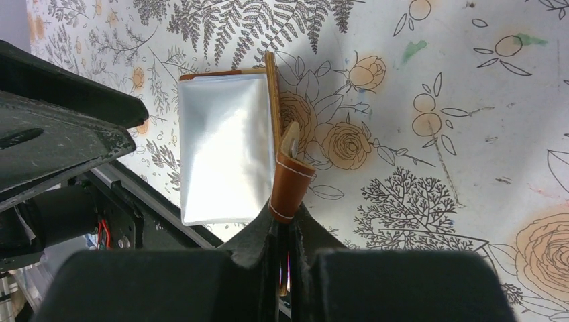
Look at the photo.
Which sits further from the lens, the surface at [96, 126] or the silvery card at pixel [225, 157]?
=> the silvery card at pixel [225, 157]
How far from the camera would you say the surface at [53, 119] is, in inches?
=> about 5 in
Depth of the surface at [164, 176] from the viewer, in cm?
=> about 27 cm
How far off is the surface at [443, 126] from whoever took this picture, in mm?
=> about 132 mm
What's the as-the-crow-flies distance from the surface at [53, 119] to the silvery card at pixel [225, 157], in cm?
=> about 9 cm
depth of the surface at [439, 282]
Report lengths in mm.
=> about 31 mm
